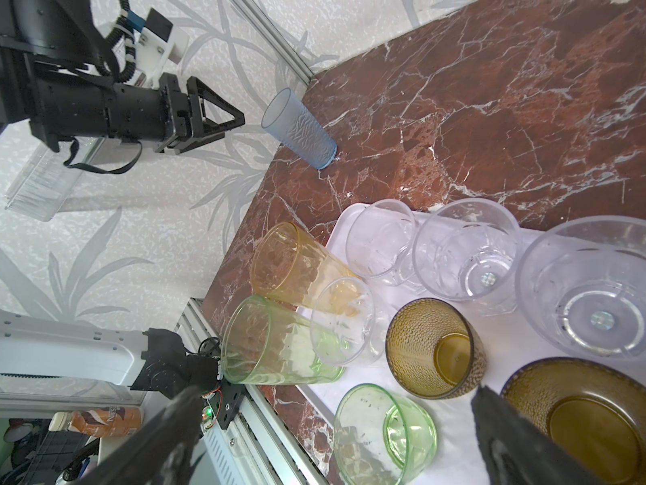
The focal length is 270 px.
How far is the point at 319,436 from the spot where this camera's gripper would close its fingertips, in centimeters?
30.8

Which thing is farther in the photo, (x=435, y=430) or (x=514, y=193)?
(x=514, y=193)

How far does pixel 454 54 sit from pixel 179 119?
0.431 metres

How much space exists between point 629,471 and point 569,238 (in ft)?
0.477

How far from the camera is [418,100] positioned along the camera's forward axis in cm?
46.1

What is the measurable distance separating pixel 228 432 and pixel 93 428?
0.395 metres

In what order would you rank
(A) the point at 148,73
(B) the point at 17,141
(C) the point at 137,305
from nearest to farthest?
(A) the point at 148,73
(B) the point at 17,141
(C) the point at 137,305

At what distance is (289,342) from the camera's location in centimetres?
28.3

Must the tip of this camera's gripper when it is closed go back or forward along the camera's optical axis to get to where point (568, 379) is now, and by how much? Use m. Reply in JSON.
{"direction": "forward", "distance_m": 0.078}

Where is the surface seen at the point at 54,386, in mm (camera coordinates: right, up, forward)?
(-618, -311, 653)

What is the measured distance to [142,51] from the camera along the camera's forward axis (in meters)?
0.335

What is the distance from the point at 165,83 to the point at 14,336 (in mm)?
335

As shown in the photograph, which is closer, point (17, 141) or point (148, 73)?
point (148, 73)

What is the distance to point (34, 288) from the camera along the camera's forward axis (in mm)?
615

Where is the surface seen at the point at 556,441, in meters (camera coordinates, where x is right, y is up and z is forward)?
(0.176, -0.140, 0.196)

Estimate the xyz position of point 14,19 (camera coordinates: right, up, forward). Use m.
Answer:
(-0.267, 0.182, 0.250)

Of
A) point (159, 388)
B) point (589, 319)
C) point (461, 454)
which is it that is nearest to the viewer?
point (589, 319)

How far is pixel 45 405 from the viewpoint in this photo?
63.3 cm

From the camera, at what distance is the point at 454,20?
47.7cm

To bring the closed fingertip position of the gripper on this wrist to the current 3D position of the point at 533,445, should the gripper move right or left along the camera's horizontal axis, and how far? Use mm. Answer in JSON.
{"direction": "right", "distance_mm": 49}

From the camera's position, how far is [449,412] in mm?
254

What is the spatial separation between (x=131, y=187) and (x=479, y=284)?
0.765 m

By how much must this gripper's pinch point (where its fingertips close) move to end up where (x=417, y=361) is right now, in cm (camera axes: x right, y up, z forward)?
(8.9, -5.7, 16.7)

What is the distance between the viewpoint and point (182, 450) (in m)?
0.084

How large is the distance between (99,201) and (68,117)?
453mm

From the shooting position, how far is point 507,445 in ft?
0.239
